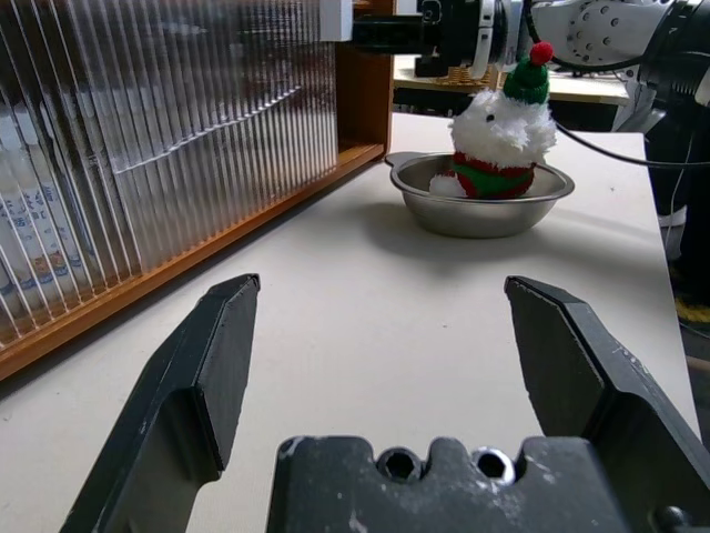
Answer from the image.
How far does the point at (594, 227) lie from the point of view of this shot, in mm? 365 millimetres
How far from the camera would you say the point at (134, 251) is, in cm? 25.5 centimetres
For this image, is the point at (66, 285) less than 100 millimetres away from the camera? No
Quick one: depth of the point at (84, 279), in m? 0.233 metres
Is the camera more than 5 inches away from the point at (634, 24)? Yes
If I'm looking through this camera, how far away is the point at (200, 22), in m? 0.255 metres
